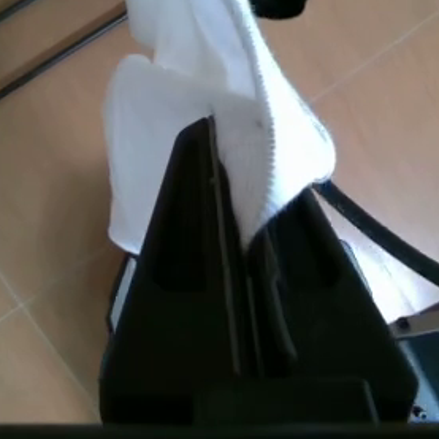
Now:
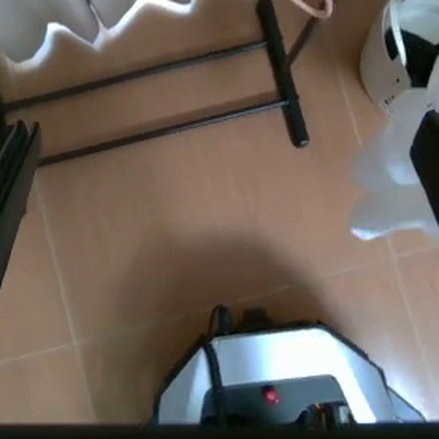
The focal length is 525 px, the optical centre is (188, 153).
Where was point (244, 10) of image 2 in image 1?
out of view
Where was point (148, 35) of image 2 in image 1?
out of view
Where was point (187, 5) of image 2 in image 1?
out of view
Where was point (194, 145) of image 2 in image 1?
[67, 77]
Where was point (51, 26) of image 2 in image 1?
out of view
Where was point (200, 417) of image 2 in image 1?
hidden
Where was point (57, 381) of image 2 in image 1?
[17, 345]
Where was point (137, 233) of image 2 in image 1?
[42, 181]
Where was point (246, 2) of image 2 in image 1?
out of view
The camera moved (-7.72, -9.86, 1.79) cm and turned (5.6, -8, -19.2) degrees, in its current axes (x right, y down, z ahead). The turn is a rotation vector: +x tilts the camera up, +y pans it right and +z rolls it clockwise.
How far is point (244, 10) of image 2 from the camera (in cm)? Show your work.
In image 1: out of view, so can't triangulate
Depth by eye ≈ 138.2 cm
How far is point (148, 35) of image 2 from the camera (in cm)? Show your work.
In image 1: out of view, so can't triangulate
Depth by eye ≈ 137.8 cm
